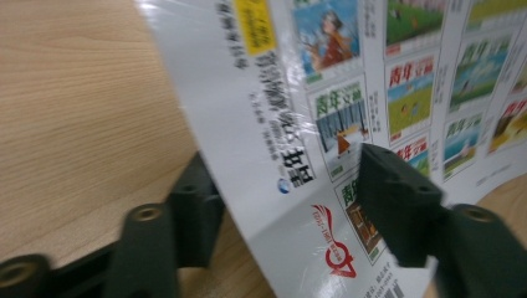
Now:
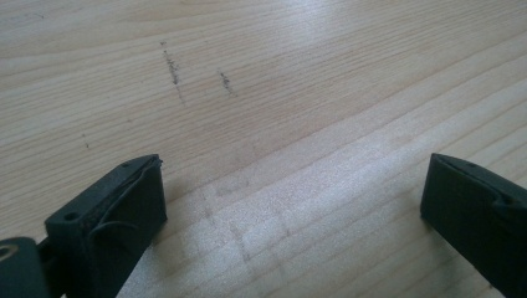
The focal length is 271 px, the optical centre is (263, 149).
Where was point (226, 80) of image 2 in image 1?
out of view
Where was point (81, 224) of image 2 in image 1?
on the gripper
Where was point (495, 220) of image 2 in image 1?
on the gripper
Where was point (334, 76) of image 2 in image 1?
[122, 150]
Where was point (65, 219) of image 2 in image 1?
on the gripper
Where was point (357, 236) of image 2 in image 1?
out of view
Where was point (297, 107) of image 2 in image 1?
[71, 187]
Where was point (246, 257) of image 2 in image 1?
out of view
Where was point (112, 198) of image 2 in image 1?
on the gripper
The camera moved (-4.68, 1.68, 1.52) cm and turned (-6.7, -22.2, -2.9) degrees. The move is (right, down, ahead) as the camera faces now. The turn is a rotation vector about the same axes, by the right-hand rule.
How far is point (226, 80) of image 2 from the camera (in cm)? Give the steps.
In image 1: out of view, so can't triangulate
Depth by eye ~ 12.5 cm
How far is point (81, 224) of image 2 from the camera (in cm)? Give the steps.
In image 1: it moves with the camera, so can't triangulate
Depth by eye ~ 5.3 cm
